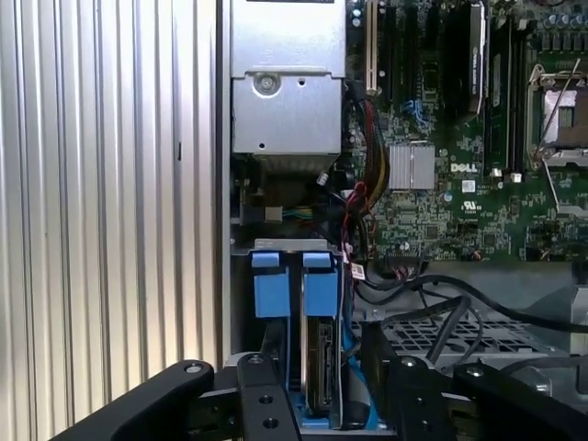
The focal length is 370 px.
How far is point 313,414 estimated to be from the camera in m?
0.23

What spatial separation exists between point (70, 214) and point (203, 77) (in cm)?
19.3

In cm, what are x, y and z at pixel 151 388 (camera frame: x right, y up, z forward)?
(-3.9, -4.4, 9.9)

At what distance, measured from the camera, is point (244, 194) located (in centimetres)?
23.7

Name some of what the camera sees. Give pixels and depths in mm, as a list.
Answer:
- disk [321, 358]: 230 mm

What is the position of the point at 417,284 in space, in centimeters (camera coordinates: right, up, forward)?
(12.3, -5.8, 35.8)

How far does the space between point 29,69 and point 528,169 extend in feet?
1.67

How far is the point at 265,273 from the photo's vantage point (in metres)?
0.22

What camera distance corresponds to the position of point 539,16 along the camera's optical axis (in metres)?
0.35

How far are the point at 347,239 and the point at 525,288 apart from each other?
0.700ft

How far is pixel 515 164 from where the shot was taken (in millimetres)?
344

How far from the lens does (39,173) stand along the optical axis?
1.187ft

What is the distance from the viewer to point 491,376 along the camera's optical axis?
104mm

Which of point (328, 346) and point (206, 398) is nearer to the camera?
point (206, 398)

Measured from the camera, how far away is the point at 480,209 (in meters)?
0.36

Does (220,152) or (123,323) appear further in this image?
(123,323)

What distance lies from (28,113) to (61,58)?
6.4 cm

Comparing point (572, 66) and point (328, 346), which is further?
point (572, 66)
